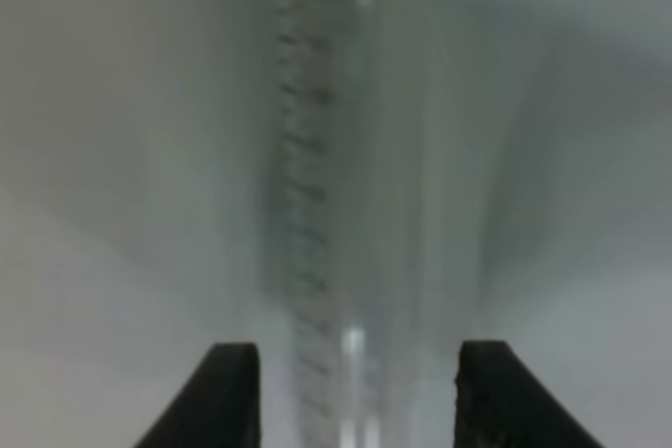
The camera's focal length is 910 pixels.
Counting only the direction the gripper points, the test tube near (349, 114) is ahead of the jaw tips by 2.1 centimeters.
